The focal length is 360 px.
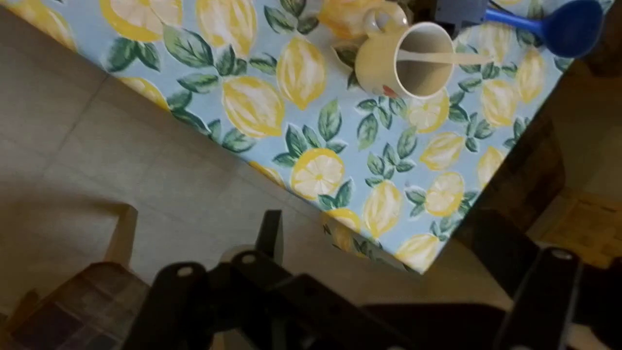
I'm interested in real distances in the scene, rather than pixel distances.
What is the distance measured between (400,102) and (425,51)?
0.086 metres

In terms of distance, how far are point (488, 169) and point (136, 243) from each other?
43.19 inches

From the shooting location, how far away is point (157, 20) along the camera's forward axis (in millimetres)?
380

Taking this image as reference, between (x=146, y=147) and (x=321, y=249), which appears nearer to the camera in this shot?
(x=146, y=147)

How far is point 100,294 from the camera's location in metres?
0.725

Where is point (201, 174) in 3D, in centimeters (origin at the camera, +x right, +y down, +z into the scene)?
(-38.1, -1.0, 121.3)

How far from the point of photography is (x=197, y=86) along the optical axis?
0.410m

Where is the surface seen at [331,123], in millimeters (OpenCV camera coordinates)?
(24, -73, 482)

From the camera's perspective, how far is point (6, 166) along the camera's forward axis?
1009 mm

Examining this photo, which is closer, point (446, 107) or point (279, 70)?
point (279, 70)

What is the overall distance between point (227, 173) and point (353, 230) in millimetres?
790

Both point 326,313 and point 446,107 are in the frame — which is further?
point 446,107

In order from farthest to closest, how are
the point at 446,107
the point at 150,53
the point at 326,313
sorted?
1. the point at 446,107
2. the point at 150,53
3. the point at 326,313

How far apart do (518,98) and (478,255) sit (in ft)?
1.700

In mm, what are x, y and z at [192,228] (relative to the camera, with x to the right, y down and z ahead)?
(-427, 178, 1253)

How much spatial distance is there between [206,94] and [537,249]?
0.374 m

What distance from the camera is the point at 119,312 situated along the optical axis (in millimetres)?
746

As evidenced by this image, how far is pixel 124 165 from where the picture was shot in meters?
1.120

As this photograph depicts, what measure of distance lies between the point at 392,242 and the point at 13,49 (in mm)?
1092

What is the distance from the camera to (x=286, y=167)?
475 millimetres

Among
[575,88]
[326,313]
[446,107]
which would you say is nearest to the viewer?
[326,313]

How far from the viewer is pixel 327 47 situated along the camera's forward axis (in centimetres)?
45.2

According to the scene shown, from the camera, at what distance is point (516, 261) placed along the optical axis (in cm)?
12.8
